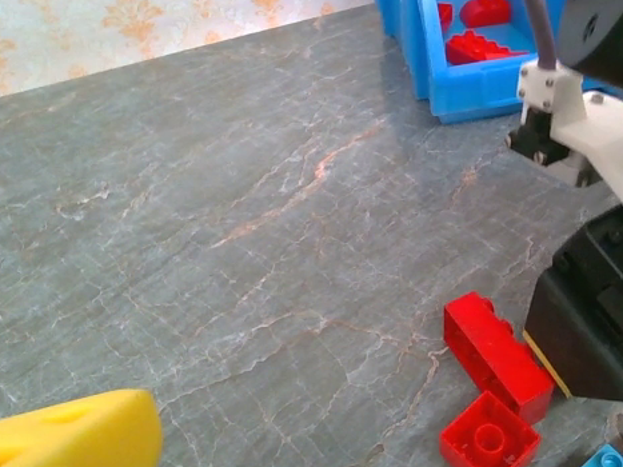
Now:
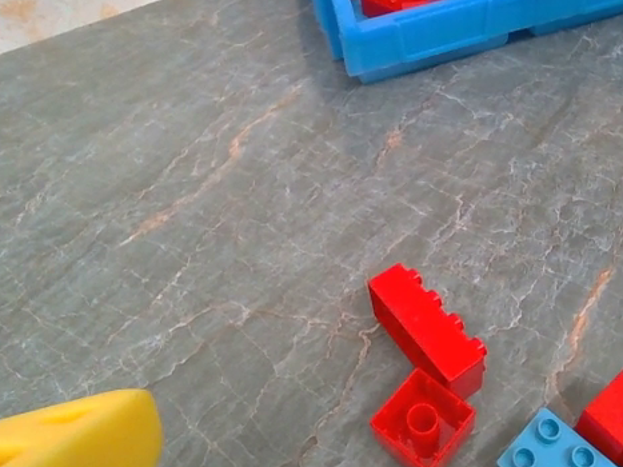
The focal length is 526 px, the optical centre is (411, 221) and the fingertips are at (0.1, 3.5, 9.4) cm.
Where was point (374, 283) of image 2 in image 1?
[450, 307]
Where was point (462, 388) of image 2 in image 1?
[528, 415]
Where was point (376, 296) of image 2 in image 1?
[451, 319]
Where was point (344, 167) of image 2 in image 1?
[422, 199]
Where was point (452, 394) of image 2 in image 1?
[520, 419]
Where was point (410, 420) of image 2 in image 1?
[477, 438]
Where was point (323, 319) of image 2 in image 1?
[395, 337]
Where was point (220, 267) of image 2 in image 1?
[302, 277]
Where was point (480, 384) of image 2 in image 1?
[544, 415]
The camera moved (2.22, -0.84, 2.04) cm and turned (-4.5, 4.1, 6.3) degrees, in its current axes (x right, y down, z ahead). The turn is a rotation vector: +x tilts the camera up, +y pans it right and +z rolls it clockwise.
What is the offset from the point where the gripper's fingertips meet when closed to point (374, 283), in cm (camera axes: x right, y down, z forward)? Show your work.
In image 1: (450, 307)
Lens distortion: small
Corrected for the turn = (450, 307) rotated by (4.5, -4.1, -6.3) degrees = (419, 262)
Disparity in x = 419 − 374 = 45 px
Pixels from centre = 419 − 411 = 8 px
Depth = (focal length × move right − pixels from centre × move ahead) ÷ disparity = (526 × 2.22 − 8 × 2.04) ÷ 45 = (1167.72 − 16.32) ÷ 45 = 1151.4 ÷ 45 = 25.6 cm
Right of the camera = (x − centre x) × depth ÷ focal length = (374 − 411) × 25.6 ÷ 526 = -1.8 cm
Down from the camera = (y − centre y) × depth ÷ focal length = (283 − 221) × 25.6 ÷ 526 = 3.0 cm
Offset = (right, down, depth) − fingertips = (-1.8, 3.0, 25.6) − (0.1, 3.5, 9.4) = (-1.9, -0.5, 16.2) cm
Between the fingers? no
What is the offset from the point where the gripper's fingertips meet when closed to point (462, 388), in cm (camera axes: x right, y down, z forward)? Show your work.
In image 1: (528, 415)
Lens distortion: small
Corrected for the turn = (528, 415) rotated by (4.5, -4.1, -6.3) degrees = (504, 356)
Disparity in x = 504 − 462 = 42 px
Pixels from centre = 504 − 411 = 93 px
Depth = (focal length × move right − pixels from centre × move ahead) ÷ disparity = (526 × 2.22 − 93 × 2.04) ÷ 42 = (1167.72 − 189.72) ÷ 42 = 978 ÷ 42 = 23.3 cm
Right of the camera = (x − centre x) × depth ÷ focal length = (462 − 411) × 23.3 ÷ 526 = 2.3 cm
Down from the camera = (y − centre y) × depth ÷ focal length = (388 − 221) × 23.3 ÷ 526 = 7.4 cm
Offset = (right, down, depth) − fingertips = (2.3, 7.4, 23.3) − (0.1, 3.5, 9.4) = (2.2, 3.9, 13.9) cm
Between the fingers? no
